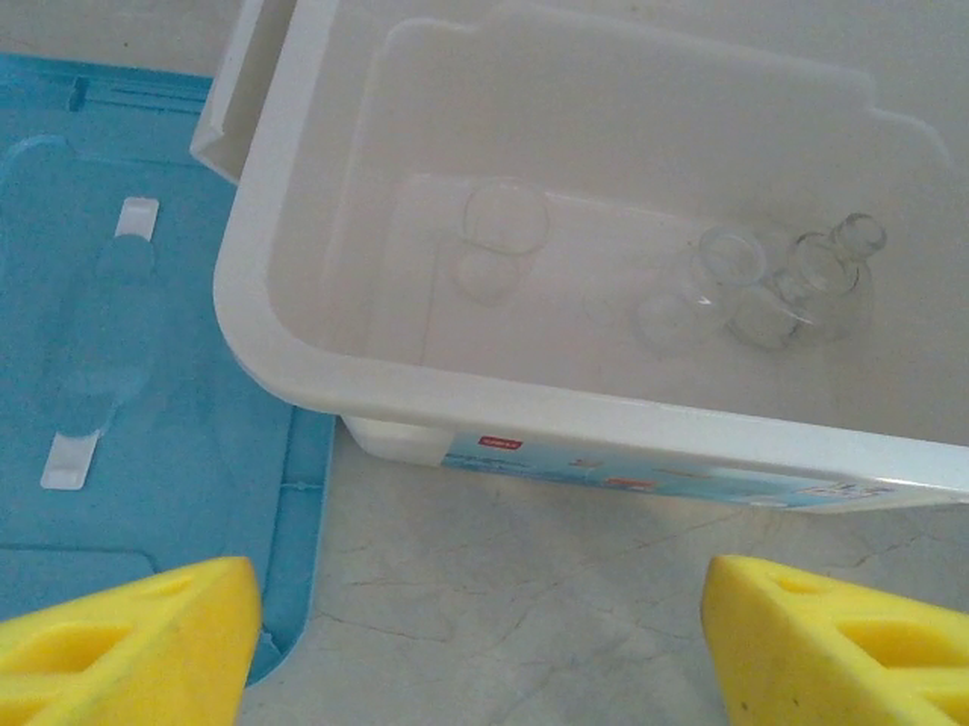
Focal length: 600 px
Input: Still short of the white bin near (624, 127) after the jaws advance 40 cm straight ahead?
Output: no
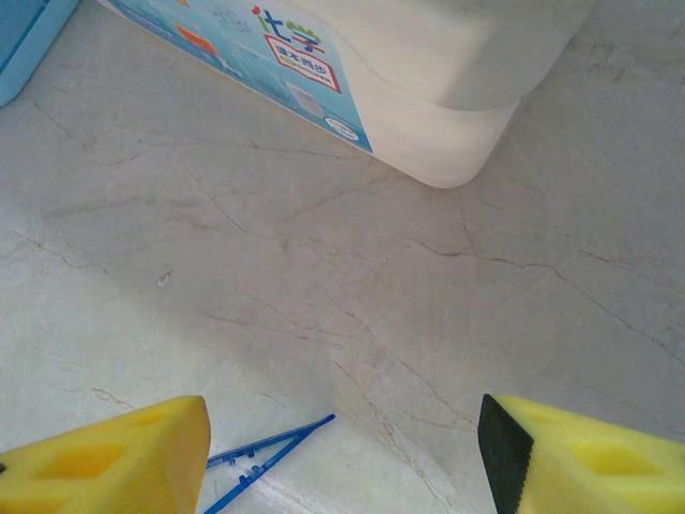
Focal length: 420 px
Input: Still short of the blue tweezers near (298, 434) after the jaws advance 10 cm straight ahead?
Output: no
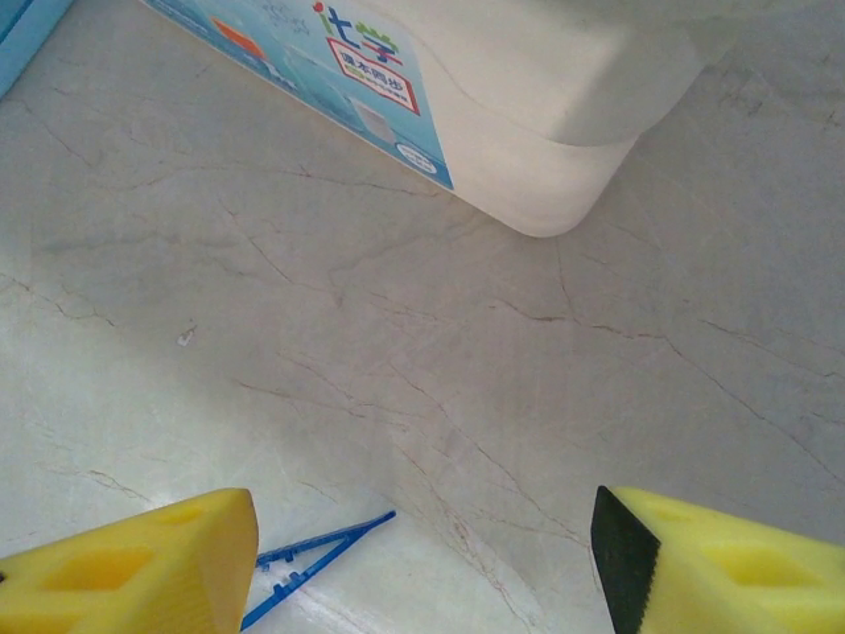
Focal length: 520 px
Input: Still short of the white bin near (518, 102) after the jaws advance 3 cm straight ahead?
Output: yes
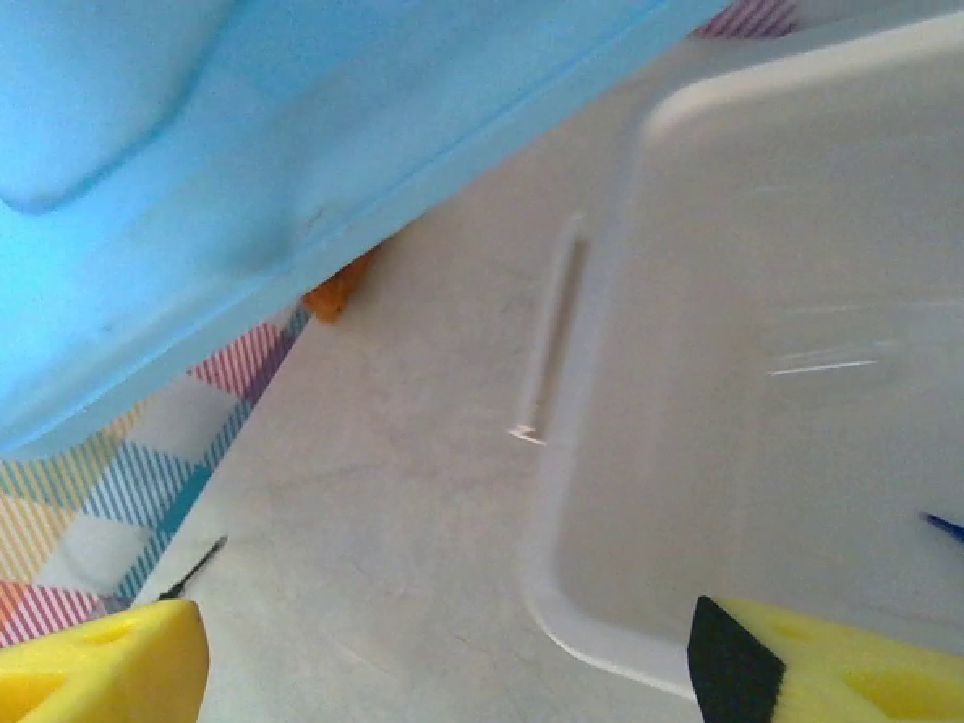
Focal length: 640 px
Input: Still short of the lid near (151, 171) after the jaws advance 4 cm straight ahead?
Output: yes
